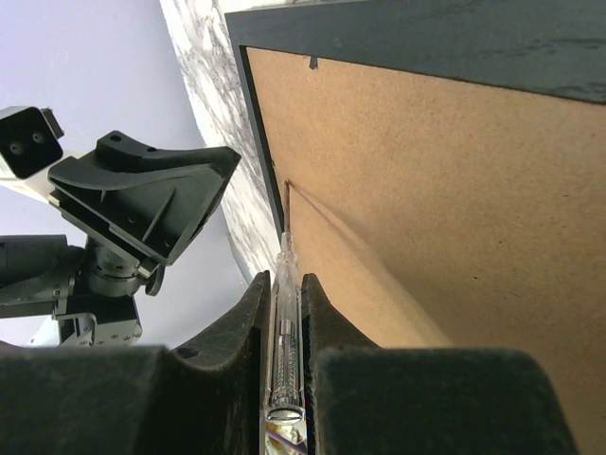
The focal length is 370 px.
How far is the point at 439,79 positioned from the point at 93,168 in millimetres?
243

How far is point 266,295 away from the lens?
0.383 ft

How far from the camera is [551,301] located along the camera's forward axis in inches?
3.04

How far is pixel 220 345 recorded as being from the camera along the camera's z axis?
7.6 centimetres

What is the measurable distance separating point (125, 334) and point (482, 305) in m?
0.354

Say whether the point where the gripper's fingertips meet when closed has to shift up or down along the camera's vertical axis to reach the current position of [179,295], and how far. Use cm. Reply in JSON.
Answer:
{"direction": "down", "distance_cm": 13.1}

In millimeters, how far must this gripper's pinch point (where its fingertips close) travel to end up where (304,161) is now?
62

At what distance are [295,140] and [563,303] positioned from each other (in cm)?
13.5

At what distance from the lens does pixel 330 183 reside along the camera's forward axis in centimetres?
16.1

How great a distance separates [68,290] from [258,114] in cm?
23.3

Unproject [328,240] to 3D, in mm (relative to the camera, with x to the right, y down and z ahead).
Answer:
(11, 5, 192)

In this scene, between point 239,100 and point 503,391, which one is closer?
point 503,391

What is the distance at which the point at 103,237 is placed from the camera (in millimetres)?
260

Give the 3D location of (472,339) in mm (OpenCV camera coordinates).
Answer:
(49, 32, 107)

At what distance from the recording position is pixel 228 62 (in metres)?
0.286

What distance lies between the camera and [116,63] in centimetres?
55.8

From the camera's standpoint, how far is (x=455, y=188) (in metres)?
0.091

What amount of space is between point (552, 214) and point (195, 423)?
7.1cm

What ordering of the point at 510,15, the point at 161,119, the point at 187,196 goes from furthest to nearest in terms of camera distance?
1. the point at 161,119
2. the point at 187,196
3. the point at 510,15

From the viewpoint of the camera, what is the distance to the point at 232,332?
0.279 feet

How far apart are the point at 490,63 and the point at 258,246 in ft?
1.400

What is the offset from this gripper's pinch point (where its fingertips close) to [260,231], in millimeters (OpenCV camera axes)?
(-46, -18, 275)

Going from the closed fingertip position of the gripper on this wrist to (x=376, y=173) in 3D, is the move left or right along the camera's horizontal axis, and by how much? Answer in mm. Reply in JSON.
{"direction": "right", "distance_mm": 29}

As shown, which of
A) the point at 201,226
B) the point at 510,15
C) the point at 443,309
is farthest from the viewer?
the point at 201,226

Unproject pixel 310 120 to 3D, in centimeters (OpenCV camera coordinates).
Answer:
(0.2, -4.6, 15.7)

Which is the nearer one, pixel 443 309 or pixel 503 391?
pixel 503 391

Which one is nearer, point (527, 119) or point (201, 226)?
point (527, 119)
